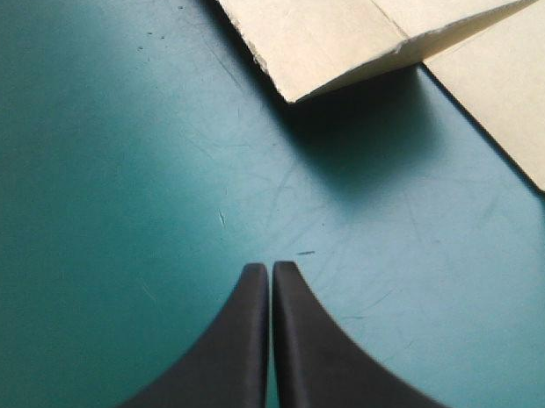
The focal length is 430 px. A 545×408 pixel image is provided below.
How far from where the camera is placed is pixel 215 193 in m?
0.25

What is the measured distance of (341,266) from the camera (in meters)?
0.23

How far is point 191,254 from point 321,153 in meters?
0.10

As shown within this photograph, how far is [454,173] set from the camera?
0.24 meters

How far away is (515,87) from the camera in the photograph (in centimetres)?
25.8

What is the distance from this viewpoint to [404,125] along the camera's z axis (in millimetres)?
259

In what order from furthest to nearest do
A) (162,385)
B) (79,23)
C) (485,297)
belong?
(79,23), (485,297), (162,385)

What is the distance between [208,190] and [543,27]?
0.23 metres

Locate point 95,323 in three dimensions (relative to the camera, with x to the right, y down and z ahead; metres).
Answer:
(-0.094, 0.063, 0.234)

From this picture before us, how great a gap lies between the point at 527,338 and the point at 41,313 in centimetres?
24.7

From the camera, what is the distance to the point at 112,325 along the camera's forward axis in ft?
0.77

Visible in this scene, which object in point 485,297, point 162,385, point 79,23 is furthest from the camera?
point 79,23

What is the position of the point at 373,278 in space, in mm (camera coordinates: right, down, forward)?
(52, 39, 230)

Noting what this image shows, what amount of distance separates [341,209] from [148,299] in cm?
11.6

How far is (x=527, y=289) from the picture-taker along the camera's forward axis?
22.1cm

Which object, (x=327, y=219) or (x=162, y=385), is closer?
(x=162, y=385)

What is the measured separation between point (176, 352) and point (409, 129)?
0.18 meters

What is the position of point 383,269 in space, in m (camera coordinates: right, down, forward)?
(0.058, 0.034, 0.231)

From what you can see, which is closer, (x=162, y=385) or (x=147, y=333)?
(x=162, y=385)

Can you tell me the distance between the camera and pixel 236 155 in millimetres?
262

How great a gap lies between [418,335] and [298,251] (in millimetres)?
72

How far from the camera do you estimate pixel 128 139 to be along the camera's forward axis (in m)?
0.27

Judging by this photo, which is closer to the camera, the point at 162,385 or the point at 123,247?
the point at 162,385
